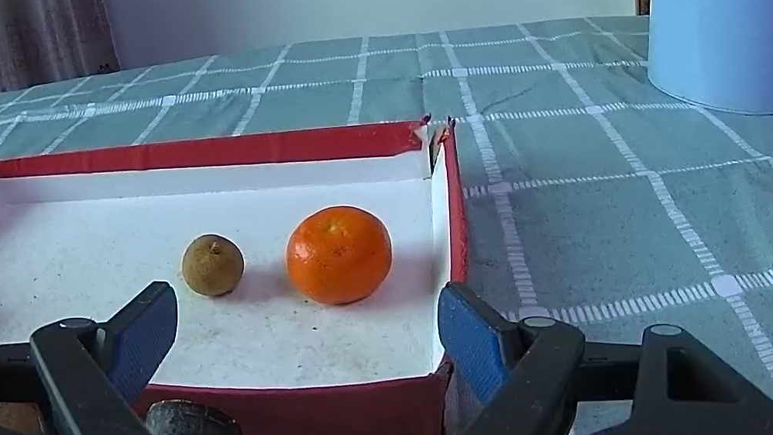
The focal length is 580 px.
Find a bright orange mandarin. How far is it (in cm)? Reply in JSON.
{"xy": [338, 258], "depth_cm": 22.9}
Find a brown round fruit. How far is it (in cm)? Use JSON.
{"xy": [213, 265], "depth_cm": 25.2}
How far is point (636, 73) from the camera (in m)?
0.442
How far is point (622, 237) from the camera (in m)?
0.247
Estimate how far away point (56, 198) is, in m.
0.376
